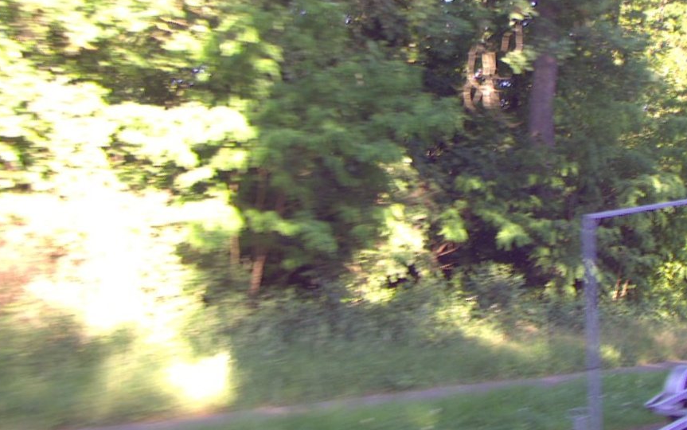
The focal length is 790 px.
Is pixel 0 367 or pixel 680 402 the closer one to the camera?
pixel 680 402

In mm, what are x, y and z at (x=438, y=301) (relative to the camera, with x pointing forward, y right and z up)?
(14958, 1781, -1585)

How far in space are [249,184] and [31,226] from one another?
229 inches

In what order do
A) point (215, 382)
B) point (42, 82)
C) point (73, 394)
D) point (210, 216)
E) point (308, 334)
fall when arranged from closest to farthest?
point (73, 394) < point (215, 382) < point (42, 82) < point (308, 334) < point (210, 216)

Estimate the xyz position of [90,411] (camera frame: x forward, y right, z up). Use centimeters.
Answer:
(830, -269, -200)

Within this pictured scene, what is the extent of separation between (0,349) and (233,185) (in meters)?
6.65

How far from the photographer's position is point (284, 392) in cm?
990

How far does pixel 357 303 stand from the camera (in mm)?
14125

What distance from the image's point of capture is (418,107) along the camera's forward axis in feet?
38.4

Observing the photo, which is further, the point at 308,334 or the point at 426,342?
the point at 426,342

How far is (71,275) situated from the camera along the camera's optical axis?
12670 mm

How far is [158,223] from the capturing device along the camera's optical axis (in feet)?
38.2

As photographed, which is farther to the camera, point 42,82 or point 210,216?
point 210,216

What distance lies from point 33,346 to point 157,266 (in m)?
2.36

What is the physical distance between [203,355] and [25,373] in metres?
2.13

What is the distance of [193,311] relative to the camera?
37.4 feet

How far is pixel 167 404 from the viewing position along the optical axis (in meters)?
8.71

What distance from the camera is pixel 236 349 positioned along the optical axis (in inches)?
421

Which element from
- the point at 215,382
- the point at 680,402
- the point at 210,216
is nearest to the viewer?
the point at 680,402

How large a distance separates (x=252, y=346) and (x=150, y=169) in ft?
26.0

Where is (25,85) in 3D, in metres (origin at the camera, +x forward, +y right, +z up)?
(10.34, -4.08, 1.58)

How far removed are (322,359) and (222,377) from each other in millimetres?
1506

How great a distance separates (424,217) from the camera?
662 inches
